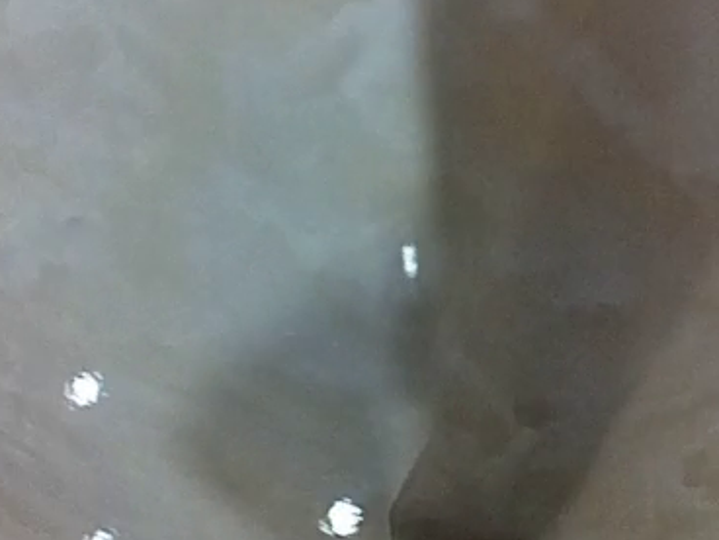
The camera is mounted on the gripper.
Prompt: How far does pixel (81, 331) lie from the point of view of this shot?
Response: 10.2 cm or so.

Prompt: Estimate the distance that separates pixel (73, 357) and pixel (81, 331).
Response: Estimated: 0.7 cm.

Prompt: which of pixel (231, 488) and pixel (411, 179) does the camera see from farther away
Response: Pixel (231, 488) is the more distant one.

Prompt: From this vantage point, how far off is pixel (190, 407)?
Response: 10.1 cm or so.

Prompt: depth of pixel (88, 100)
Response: Looks like 8.2 cm.

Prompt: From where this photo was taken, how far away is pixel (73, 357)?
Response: Roughly 10.6 cm from the viewpoint.

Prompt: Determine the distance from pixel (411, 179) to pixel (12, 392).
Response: About 9.4 cm, straight-line.

